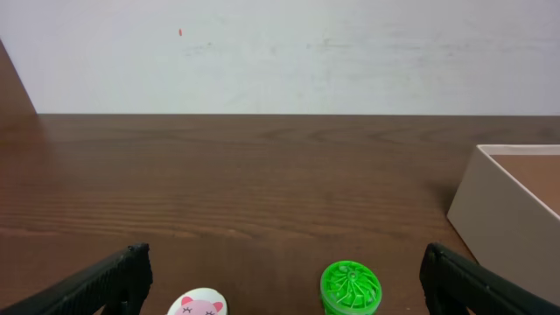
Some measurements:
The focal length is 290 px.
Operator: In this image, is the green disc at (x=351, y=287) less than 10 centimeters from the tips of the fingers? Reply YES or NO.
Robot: NO
